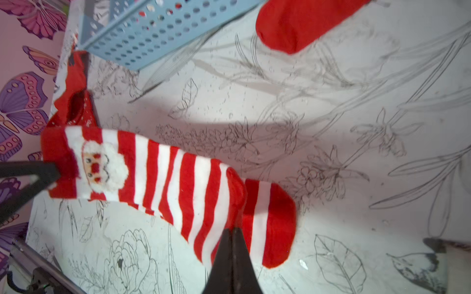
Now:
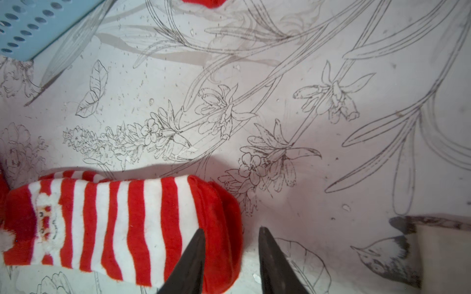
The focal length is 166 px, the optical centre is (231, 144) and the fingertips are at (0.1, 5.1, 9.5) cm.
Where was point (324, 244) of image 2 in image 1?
[363, 248]
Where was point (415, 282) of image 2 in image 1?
[440, 292]
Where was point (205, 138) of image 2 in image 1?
[272, 150]
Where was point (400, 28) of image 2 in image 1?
[450, 92]
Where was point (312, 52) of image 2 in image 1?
[370, 99]
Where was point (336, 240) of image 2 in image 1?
[374, 247]
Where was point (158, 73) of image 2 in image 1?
[238, 95]
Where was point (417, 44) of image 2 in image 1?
[464, 107]
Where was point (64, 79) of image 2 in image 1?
[162, 88]
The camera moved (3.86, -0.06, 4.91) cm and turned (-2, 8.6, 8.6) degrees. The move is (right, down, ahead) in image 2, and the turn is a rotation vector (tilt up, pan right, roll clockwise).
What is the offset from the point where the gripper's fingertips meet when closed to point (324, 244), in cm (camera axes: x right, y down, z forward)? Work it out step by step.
In image 1: (363, 248)
Lens distortion: small, but non-square pixels can throw off triangulation
Depth ≈ 10.6 cm
Right of the camera ≈ 6.0 cm
Down from the camera ≈ 6.0 cm
Offset = (right, down, depth) - fingertips = (6.0, 6.0, 10.6) - (0.1, 5.1, 9.5) = (5.9, 0.9, 1.1) cm
Would the fingertips close on that exact spot? no
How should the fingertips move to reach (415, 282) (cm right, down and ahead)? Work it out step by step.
In image 1: (440, 292)
Lens distortion: small
With the camera's turn undone = (440, 292) rotated by (2, -8.6, -8.6) degrees = (397, 235)
Shift in y = 235 - 282 = -47 px
Pixels from centre = 235 - 144 = 91 px
Depth = (focal length × move down - pixels from centre × move ahead) / shift = (166 × (-0.06) - 91 × 4.91) / (-47) = (-9.96 - 446.81) / (-47) = -456.77 / (-47) = 9.7 cm
Right of the camera ≈ 10.8 cm
Down from the camera ≈ 7.6 cm
Offset = (right, down, depth) - fingertips = (10.8, 7.6, 9.7) - (0.1, 5.1, 9.5) = (10.7, 2.5, 0.2) cm
Would the fingertips close on that exact spot? no
